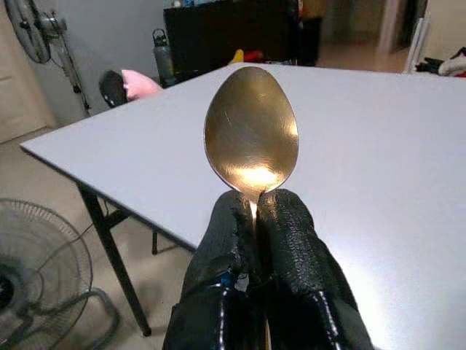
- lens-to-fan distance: 76.3 centimetres
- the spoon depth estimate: 12.3 centimetres
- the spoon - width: 4.4 centimetres
